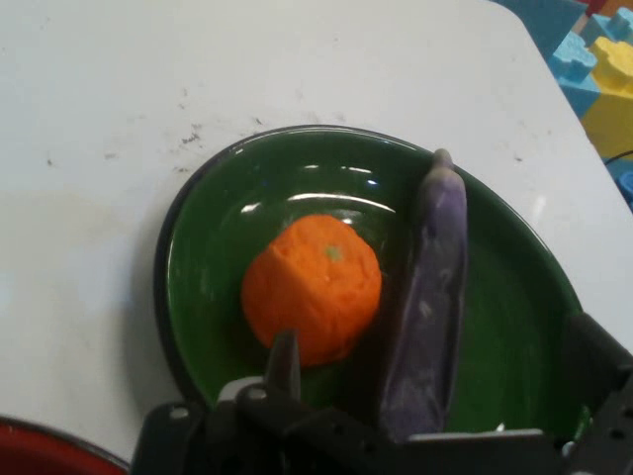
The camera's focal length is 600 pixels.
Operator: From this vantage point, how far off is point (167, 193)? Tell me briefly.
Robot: Point (167, 193) sits about 32.2 centimetres away.
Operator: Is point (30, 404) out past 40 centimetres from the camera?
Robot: no
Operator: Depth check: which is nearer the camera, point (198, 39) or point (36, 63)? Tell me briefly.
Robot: Point (36, 63) is in front.
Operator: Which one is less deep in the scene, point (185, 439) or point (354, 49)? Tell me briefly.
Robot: Should be point (185, 439).
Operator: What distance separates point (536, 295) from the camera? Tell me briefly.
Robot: Roughly 33.5 centimetres from the viewpoint.
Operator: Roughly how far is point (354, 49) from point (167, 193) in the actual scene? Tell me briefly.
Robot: It's about 22.2 centimetres.
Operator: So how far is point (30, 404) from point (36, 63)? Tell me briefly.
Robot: Looks like 20.8 centimetres.
